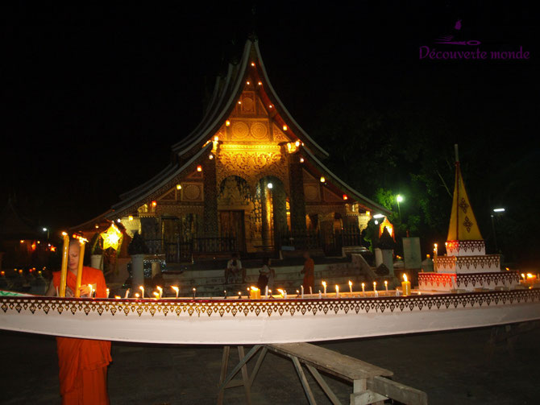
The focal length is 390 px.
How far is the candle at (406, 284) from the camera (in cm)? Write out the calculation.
Endpoints: (405, 273), (406, 295)
Actual size: about 28.0 cm
Apparent size = sqrt((406 - 405)^2 + (295 - 273)^2) = 22 px
Depth = focal length * actual size / apparent size = 390 * 28.0 / 22 = 496.4 cm
